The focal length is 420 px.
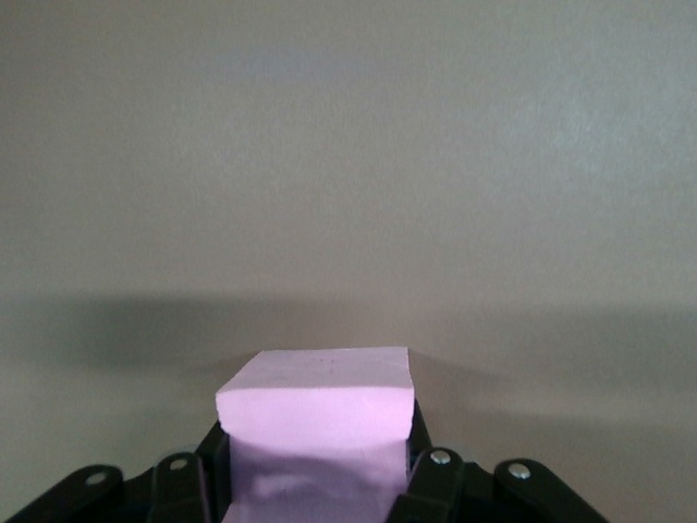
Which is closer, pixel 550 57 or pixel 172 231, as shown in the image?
pixel 550 57

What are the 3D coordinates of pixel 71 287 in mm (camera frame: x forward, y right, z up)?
(201, -135, -12)

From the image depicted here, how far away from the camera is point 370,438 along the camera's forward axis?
0.121 meters

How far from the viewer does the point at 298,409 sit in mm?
121

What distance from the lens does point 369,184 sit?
180 millimetres

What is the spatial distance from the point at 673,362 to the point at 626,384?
0.78 inches

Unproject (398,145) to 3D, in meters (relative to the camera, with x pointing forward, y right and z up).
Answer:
(0.177, 0.020, 0.049)

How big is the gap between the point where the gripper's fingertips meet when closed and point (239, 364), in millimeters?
51

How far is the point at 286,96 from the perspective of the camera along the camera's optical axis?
18.1 cm

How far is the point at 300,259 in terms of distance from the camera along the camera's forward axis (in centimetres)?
18.6

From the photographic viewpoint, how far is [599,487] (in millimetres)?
176

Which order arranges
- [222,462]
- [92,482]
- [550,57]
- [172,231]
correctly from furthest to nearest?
[172,231] > [550,57] > [222,462] > [92,482]

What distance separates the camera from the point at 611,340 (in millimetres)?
172

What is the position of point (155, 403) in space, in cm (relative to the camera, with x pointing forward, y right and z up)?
(20.0, -9.3, -6.7)

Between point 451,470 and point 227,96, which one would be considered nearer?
point 451,470

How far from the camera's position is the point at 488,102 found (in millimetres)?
171

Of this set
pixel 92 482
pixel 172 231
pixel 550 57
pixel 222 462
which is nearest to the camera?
pixel 92 482

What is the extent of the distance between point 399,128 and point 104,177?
137 millimetres

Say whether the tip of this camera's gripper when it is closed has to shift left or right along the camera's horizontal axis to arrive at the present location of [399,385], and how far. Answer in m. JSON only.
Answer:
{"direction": "right", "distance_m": 0.025}

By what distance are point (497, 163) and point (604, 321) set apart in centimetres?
7.8

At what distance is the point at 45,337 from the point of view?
20.5 centimetres

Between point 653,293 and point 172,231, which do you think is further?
point 172,231

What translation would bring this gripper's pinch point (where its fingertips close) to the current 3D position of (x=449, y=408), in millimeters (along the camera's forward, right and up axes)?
(18, 53, -3)

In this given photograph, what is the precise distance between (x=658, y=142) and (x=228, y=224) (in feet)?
0.591

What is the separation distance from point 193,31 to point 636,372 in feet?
0.781

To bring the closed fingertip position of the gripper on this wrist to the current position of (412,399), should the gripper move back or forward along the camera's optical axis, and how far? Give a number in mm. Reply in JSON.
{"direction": "back", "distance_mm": 44}

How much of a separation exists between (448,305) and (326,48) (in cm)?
12.1
